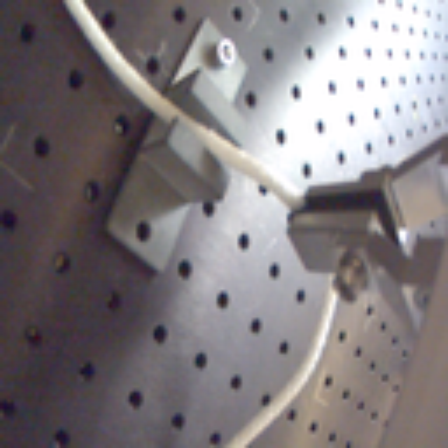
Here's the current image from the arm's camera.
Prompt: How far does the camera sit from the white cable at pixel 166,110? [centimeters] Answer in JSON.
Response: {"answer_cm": 14}

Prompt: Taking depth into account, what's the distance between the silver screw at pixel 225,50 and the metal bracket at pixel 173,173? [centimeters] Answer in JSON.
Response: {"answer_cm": 6}

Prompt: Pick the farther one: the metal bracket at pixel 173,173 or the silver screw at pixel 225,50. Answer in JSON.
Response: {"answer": "silver screw"}

